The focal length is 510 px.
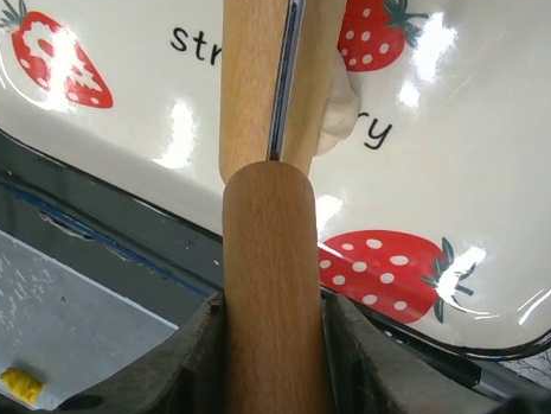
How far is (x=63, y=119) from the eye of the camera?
0.975 feet

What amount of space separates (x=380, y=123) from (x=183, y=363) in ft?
0.541

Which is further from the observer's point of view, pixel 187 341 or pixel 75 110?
pixel 75 110

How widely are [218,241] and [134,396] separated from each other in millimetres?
252

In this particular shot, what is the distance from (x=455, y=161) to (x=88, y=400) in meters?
0.194

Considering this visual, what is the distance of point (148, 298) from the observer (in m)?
0.394

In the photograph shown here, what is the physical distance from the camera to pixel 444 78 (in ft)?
0.667

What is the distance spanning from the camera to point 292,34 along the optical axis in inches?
6.03

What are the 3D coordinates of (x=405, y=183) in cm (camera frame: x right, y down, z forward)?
(6.2, -1.1, 24.3)

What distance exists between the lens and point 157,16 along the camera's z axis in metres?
0.232

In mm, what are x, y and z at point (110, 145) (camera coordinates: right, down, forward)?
(-95, -35, 298)

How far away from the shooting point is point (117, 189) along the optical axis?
0.326 meters

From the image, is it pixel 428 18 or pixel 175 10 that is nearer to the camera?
pixel 428 18

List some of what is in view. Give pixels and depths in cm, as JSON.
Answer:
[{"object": "roller drum", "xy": [256, 52], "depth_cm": 16.4}, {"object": "dough", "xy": [341, 106], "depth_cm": 20.5}]

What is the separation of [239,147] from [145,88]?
0.307 feet

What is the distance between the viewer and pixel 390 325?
0.310 metres

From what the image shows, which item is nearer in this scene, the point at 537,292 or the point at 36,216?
the point at 537,292

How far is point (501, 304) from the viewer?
0.270 metres
